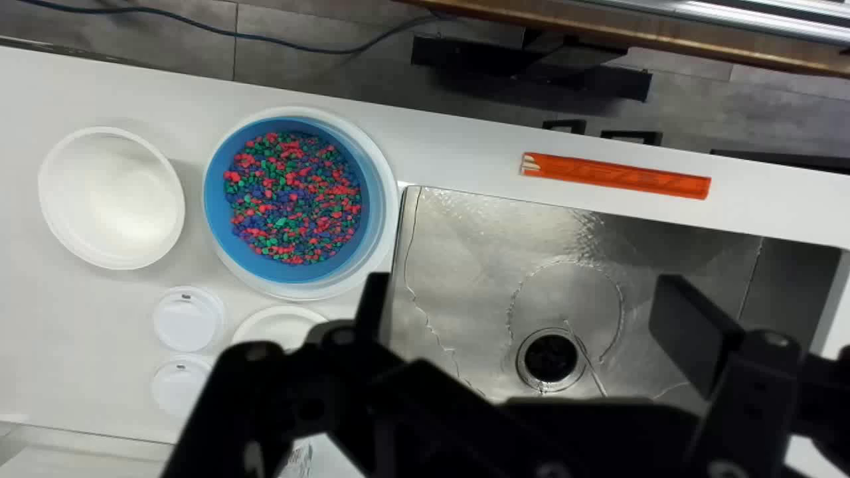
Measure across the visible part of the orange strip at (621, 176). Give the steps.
True size ≈ 22.6 cm
Edge pixels: (521, 162), (709, 189)
Apparent size = √((709 - 521)² + (189 - 162)²) = 190 px
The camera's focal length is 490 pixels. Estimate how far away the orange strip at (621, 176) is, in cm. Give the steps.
Distance = focal length · true size / apparent size = 490 · 22.6 / 190 = 58.3 cm
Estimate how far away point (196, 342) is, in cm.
62.1
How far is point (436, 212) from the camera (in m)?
0.748
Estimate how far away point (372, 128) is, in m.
0.570
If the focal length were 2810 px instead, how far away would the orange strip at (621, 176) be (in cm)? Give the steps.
Distance = focal length · true size / apparent size = 2810 · 22.6 / 190 = 334.2 cm
